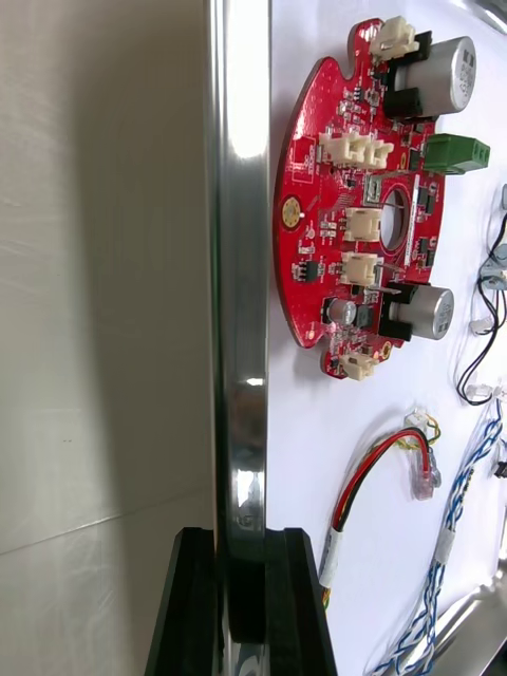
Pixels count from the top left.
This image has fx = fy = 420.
How far is the point at (135, 249) from me, looking through this camera? Measure in mm. Just the number. -> 115
depth check: the point at (105, 544) vs the point at (339, 468), which is farther -> point at (339, 468)
distance camera the point at (192, 224)
Measure in mm. Just the number. -> 122
The point at (26, 524) further away than the point at (374, 437)? (Y/N) -> N
